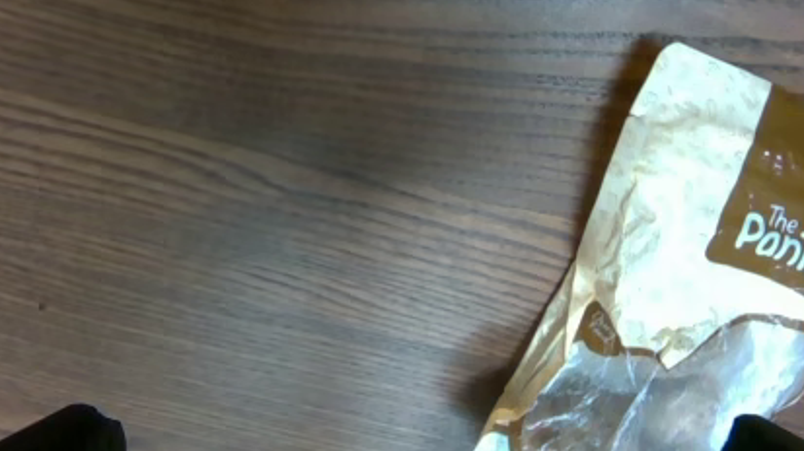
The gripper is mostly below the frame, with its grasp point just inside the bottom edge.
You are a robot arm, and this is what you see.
<question>Does the TCP fall short of the packet seen at [773, 216] after 19 centimetres along its heading? (Y/N)</question>
<answer>N</answer>
<question>Is the packet seen at [773, 216] located on the left relative to the gripper in this image? (Y/N)</question>
<answer>N</answer>
